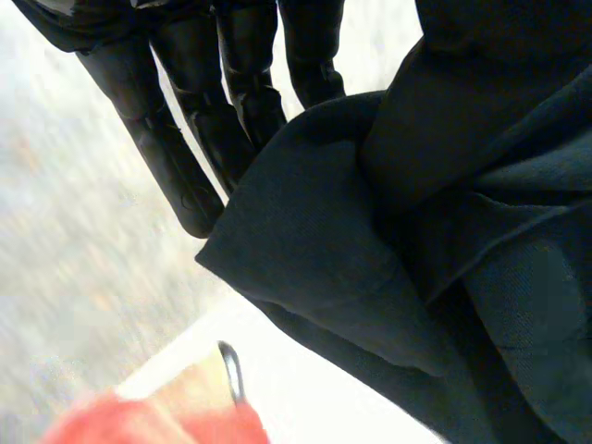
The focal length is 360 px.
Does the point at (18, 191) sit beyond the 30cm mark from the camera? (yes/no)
yes

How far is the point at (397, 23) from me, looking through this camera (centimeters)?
about 81.9cm

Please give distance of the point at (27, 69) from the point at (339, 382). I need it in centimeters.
about 61.3cm

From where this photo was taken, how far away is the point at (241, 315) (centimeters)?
about 62.4cm

